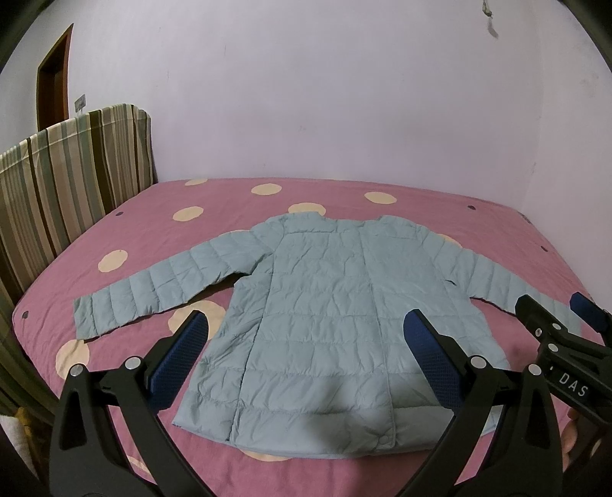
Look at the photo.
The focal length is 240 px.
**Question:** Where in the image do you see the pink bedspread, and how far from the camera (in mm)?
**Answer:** (152, 213), 700 mm

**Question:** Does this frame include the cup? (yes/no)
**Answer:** No.

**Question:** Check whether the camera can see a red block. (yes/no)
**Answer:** No.

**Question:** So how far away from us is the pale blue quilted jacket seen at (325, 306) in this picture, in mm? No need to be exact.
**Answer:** 381

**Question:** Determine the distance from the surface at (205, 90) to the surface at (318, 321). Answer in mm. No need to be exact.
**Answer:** 1010

